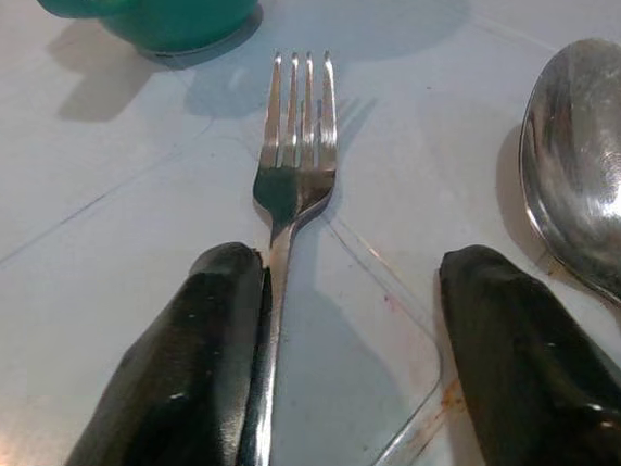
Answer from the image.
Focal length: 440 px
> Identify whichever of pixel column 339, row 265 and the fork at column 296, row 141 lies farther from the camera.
fork at column 296, row 141
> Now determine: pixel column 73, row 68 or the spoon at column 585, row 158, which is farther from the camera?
pixel column 73, row 68
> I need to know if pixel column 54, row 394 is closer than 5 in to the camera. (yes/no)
Yes.
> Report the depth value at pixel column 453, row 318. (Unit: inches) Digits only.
3.7
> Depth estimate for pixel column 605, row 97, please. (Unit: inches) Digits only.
4.0
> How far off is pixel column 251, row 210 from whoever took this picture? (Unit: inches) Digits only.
4.7
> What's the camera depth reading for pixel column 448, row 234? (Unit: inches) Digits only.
4.3
